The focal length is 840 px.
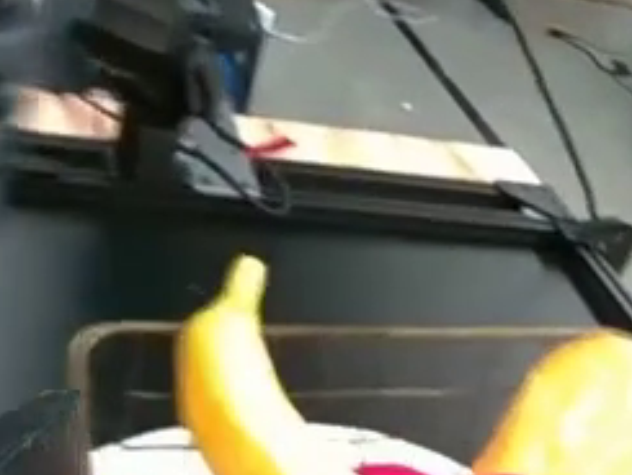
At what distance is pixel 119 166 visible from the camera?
0.63m

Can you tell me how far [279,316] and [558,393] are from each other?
238mm

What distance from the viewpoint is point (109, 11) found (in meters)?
0.57

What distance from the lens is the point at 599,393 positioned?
0.37 m

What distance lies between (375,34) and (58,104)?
3.27 metres

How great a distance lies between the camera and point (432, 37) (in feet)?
13.43

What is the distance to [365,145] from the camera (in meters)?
0.80

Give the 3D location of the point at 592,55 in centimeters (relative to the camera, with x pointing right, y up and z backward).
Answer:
(142.9, 93.5, -444.0)

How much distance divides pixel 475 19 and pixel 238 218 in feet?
13.73

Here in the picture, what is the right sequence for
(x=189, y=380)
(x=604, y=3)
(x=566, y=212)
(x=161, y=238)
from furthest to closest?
(x=604, y=3), (x=566, y=212), (x=161, y=238), (x=189, y=380)

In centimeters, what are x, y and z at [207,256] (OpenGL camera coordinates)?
(-7.8, -1.5, -60.4)

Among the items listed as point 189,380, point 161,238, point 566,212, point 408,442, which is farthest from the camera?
point 566,212

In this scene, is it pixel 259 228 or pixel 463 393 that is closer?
pixel 463 393

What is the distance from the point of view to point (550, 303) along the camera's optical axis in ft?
2.17

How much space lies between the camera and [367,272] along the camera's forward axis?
634 millimetres

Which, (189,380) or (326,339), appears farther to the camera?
(326,339)

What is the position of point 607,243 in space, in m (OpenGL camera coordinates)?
(0.252, -0.006, -0.731)

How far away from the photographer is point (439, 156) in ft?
2.69

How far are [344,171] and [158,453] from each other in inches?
14.12

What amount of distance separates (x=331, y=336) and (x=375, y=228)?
0.502 ft

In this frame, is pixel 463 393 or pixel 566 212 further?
pixel 566 212

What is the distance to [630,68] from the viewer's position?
4.29 meters

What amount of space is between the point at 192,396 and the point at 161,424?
0.17 meters
